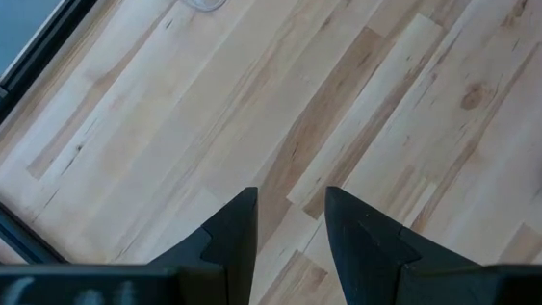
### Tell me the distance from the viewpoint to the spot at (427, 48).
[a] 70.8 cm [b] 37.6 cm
[b]

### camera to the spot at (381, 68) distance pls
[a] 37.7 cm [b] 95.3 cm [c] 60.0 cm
[a]

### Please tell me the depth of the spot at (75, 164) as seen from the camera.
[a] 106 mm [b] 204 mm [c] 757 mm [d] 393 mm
[d]

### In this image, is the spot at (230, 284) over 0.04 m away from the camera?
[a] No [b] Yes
[b]

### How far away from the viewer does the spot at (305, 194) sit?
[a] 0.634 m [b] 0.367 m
[b]

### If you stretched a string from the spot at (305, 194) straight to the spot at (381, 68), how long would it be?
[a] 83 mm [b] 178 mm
[b]

